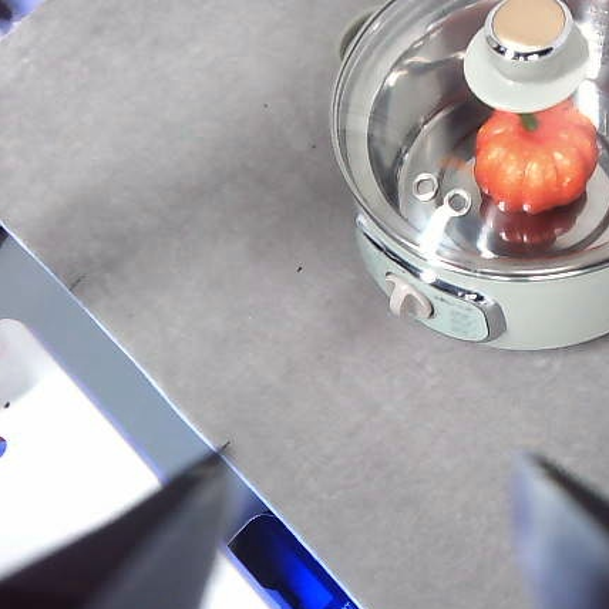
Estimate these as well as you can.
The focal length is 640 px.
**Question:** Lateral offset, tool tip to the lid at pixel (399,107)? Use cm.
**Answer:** 1.9 cm to the right

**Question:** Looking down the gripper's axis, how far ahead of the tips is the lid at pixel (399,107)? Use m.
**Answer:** Roughly 0.384 m

